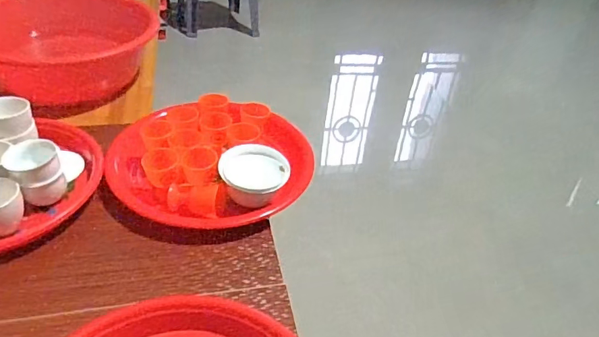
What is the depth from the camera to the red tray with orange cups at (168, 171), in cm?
57.4
